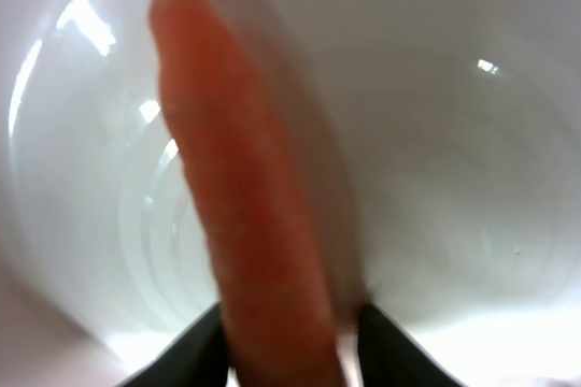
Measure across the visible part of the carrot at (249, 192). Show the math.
Actual size ~ 2.3 cm
Edge pixels: (197, 207), (297, 179)
Apparent size = sqrt((297 - 197)**2 + (207 - 179)**2) = 104 px
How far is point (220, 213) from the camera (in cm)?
7.5
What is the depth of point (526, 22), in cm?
5.4
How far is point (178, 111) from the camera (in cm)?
6.6
